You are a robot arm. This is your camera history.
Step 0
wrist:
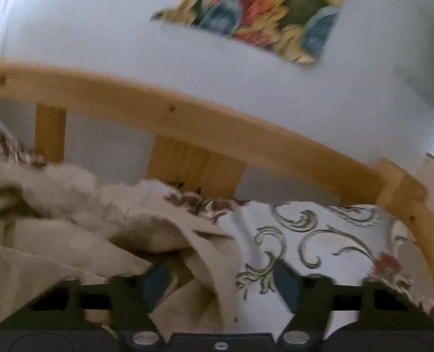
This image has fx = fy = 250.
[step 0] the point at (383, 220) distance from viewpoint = 0.213 metres.
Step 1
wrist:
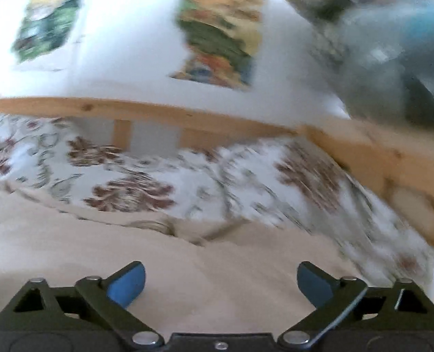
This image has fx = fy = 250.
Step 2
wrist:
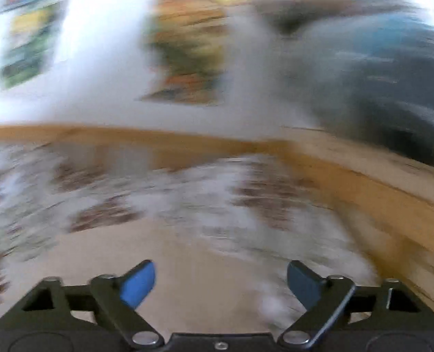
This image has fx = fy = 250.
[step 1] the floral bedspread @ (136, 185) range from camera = 0.463 metres.
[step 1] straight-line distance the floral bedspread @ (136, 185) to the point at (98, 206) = 0.086 metres.
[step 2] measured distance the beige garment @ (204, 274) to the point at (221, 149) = 0.454 metres.
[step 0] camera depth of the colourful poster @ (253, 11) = 0.292 metres.
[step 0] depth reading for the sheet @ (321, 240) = 0.203 metres.
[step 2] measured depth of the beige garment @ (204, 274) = 0.352 metres.
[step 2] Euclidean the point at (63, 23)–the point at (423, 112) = 0.993 metres.
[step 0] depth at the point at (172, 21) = 0.300 metres.
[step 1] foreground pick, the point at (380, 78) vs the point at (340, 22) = The point at (380, 78).
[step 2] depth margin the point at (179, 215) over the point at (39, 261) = 0.175 metres.
